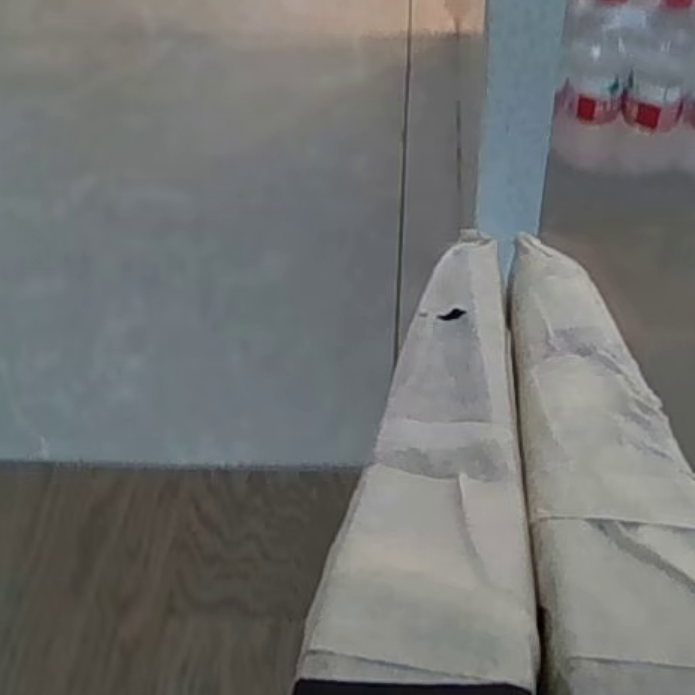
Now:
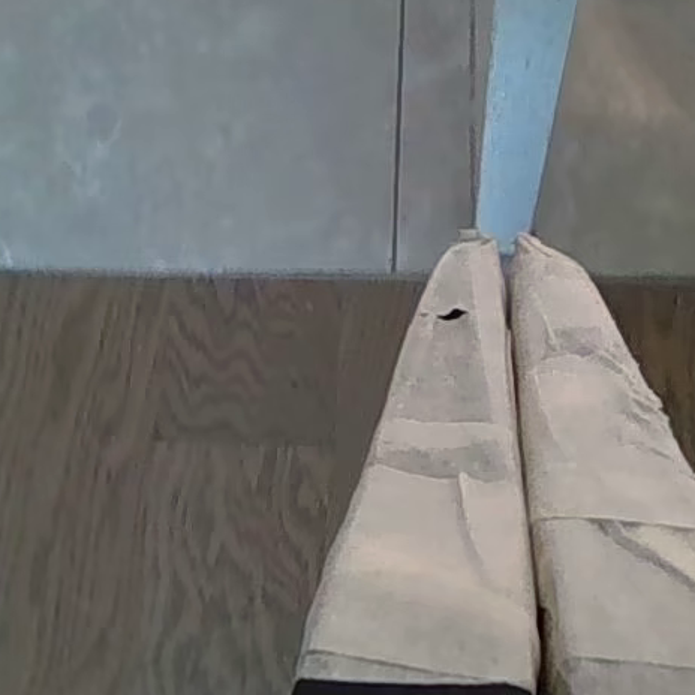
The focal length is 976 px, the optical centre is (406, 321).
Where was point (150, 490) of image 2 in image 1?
[161, 660]
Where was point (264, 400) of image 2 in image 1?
[271, 578]
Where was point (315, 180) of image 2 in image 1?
[322, 387]
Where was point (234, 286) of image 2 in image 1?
[247, 477]
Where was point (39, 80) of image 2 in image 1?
[85, 303]
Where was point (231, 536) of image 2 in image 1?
out of view
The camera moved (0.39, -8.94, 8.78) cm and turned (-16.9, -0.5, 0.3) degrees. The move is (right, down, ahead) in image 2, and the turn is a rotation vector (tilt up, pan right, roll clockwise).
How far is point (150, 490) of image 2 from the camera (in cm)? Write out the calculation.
Same point in image 1: (161, 660)
Lens distortion: small
Without the rotation = (161, 660) rotated by (16.9, 0.5, -0.3) degrees = (184, 360)
Parallax in y = 360 - 490 = -130 px
Pixels from centre = 360 - 321 = 39 px
Depth = (focal length × move down - pixels from centre × move ahead) / parallax = (976 × (-8.94) - 39 × 8.78) / (-130) = (-8725.44 - 342.42) / (-130) = -9067.86 / (-130) = 69.8 cm
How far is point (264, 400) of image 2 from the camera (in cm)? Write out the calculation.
Same point in image 1: (271, 578)
Lens distortion: small
Without the rotation = (271, 578) rotated by (16.9, 0.5, -0.3) degrees = (285, 285)
Parallax in y = 285 - 400 = -115 px
Pixels from centre = 285 - 321 = -36 px
Depth = (focal length × move down - pixels from centre × move ahead) / parallax = (976 × (-8.94) - (-36) × 8.78) / (-115) = (-8725.44 - (-316.08)) / (-115) = -8409.36 / (-115) = 73.1 cm
